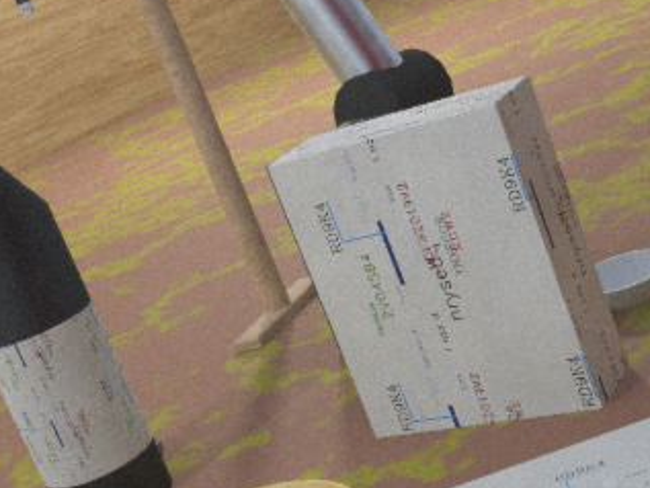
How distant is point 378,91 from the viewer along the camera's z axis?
1225 millimetres

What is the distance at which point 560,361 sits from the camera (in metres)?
0.891

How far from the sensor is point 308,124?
8.315 ft

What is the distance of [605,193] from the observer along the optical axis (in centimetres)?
136.2

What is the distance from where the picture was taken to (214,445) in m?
1.099

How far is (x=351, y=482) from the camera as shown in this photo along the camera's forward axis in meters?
0.929

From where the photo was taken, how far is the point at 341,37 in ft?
4.086

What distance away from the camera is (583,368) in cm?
88.5
